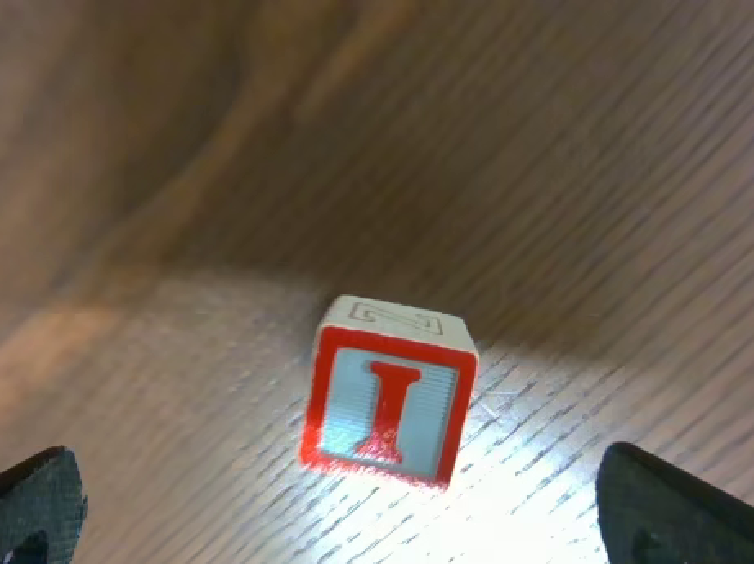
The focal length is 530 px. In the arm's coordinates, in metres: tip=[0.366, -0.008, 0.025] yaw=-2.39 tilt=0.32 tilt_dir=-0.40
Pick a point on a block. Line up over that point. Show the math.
Block: pixel (396, 357)
Spot straight below the gripper: (335, 470)
Gap right in the picture ≈ 0.011 m
Gap up in the picture ≈ 0.022 m
Picture right, in the arm's axes = (cos(yaw), sin(yaw)) = (cos(-2.39), sin(-2.39)) = (-0.731, -0.683)
Picture up, in the arm's axes = (-sin(yaw), cos(yaw)) = (0.683, -0.731)
Move = gap right · picture right + gap up · picture up = 0.011 · (-0.731, -0.683) + 0.022 · (0.683, -0.731) = (0.007, -0.024) m
Goal = tip + move = (0.366, -0.008) + (0.007, -0.024) = (0.373, -0.032) m
Distance to move = √(0.007² + (-0.024)²) = 0.025 m
Already lined up (within 0.02 m)? 0.025 ≥ 0.02, so no
